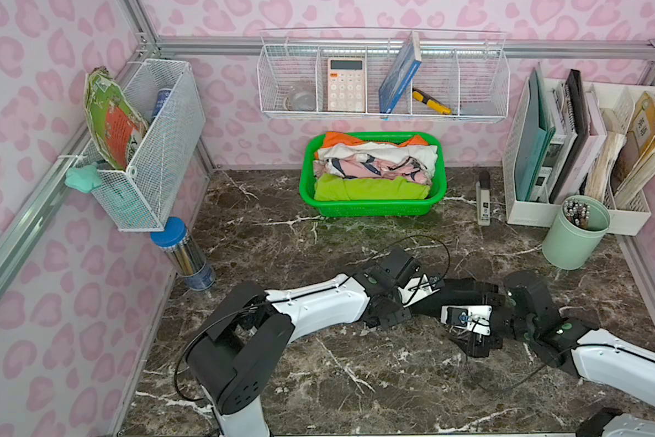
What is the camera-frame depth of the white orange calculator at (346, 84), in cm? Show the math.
Real span ≈ 12.9 cm
Edges: (346, 56), (346, 112)
Apparent span = 112 − 56 = 56 px
Focal length ≈ 410 px
Depth = focal length × real span ÷ apparent span = 410 × 12.9 ÷ 56 = 94.4 cm
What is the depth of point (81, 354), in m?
0.768
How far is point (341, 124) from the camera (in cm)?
116.7
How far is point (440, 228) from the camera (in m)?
1.097
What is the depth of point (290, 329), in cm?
47.6
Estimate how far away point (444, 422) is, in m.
0.797
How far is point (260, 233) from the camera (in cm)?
108.6
